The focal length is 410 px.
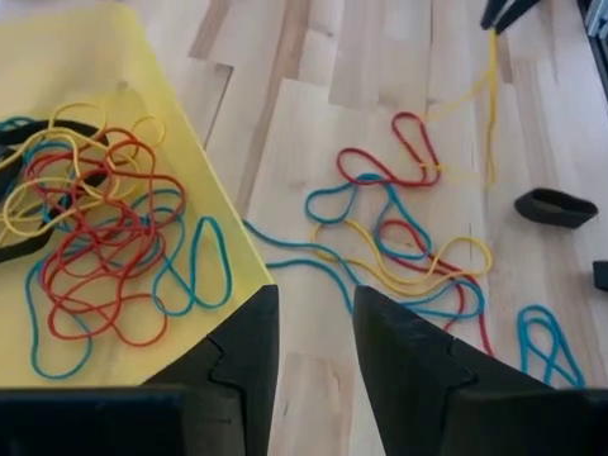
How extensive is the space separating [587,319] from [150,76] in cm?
35.3

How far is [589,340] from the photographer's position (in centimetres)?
28.6

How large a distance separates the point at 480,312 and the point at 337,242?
0.350 feet

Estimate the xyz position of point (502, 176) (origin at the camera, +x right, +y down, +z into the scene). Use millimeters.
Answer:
(163, -42, 348)

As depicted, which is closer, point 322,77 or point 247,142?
point 247,142

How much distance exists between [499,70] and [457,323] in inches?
10.89

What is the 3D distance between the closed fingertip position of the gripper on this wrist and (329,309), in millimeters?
161

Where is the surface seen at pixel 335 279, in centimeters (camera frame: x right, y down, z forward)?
(2.0, 3.4, 27.7)

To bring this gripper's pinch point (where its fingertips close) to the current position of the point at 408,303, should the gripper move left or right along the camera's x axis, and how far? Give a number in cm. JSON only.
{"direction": "right", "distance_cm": 6.5}

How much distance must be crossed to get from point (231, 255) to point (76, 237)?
10.0 cm

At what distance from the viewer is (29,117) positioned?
0.961 feet

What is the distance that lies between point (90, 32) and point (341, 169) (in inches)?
8.26

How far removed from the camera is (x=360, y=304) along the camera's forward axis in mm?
100

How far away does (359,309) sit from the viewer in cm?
10.1

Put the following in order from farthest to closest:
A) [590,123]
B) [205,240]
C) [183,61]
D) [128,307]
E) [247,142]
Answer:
[590,123] > [183,61] > [247,142] > [205,240] > [128,307]

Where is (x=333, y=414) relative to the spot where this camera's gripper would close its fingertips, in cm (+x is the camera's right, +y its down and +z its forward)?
(1.3, 8.7, 12.6)

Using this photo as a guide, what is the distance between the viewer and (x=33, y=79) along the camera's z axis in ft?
1.016

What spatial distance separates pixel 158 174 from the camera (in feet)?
0.951

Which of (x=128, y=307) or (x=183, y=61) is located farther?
(x=183, y=61)

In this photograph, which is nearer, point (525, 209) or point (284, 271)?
point (284, 271)

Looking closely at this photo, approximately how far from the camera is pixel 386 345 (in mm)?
82

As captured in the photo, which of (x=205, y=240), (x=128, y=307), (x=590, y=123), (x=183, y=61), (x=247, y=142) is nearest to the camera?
(x=128, y=307)

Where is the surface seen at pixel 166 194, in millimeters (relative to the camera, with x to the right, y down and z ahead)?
(-96, -23, 283)

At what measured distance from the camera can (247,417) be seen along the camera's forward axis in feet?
0.198

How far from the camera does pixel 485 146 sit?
1.188 feet

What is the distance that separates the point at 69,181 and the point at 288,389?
0.189 meters

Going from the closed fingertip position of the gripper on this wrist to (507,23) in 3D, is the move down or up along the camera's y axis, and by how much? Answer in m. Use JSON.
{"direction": "up", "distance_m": 0.132}
